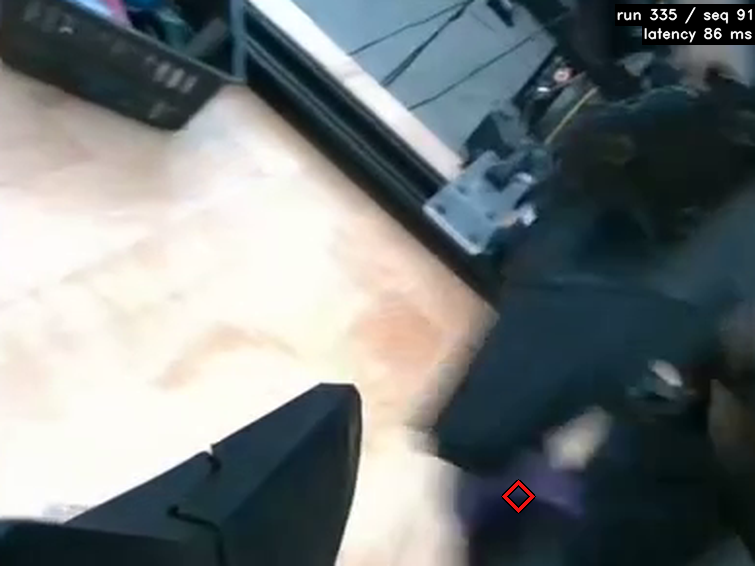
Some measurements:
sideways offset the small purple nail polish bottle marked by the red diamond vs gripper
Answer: 4 mm to the left
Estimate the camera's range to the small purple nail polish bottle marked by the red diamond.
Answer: 81 mm
